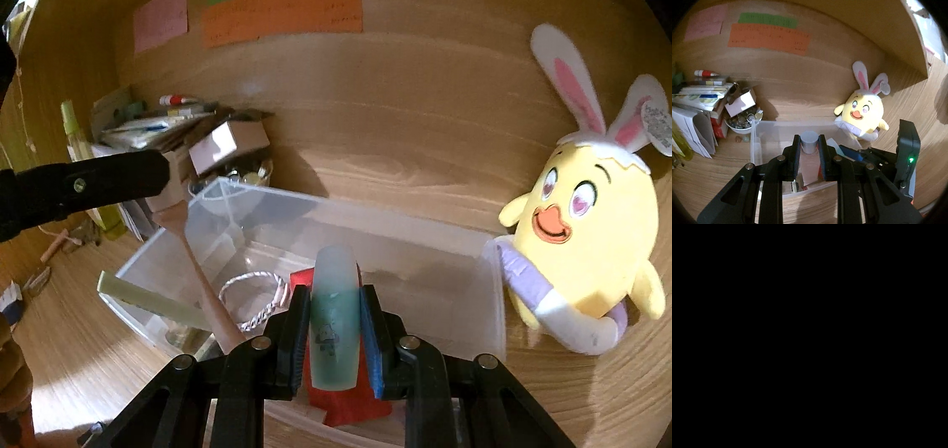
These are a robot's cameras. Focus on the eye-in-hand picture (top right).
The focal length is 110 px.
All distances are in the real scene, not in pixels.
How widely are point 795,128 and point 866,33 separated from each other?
13.67 inches

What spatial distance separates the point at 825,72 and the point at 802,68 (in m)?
0.075

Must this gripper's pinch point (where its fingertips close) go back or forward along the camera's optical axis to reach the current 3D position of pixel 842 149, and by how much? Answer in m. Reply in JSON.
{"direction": "forward", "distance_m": 0.068}

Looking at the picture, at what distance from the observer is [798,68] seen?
0.276 meters

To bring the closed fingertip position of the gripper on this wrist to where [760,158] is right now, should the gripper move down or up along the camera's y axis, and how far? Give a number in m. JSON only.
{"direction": "down", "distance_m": 0.077}

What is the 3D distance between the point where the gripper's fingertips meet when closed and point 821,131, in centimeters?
18.4

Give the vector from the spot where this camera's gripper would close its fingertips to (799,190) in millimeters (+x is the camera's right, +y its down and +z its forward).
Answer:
(-20, 124, 37)

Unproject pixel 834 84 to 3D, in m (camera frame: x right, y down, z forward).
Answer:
(0.085, -0.094, 0.351)

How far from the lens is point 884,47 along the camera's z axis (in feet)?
0.826

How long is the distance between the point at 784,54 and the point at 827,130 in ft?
0.801

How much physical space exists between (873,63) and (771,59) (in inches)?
14.84

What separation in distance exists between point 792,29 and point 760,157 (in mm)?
319

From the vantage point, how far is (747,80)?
24.2 cm

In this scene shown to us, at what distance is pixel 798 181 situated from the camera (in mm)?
184

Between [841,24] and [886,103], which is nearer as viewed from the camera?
[841,24]

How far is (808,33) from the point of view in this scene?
218 millimetres

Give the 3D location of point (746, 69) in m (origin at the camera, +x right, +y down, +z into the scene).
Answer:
(-0.163, -0.108, 0.223)

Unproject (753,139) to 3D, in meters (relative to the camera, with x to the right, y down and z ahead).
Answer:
(-0.105, 0.052, 0.172)

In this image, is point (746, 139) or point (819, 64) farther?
point (819, 64)

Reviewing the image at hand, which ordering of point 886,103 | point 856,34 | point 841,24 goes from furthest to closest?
point 886,103 > point 856,34 > point 841,24

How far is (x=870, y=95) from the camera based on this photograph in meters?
0.313

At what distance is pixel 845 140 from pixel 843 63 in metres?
0.244

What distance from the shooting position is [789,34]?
20.5 cm

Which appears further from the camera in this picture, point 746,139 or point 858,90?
point 858,90

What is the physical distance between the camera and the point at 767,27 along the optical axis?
174 millimetres

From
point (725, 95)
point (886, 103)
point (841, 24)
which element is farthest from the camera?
point (886, 103)

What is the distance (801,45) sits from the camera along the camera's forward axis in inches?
9.21
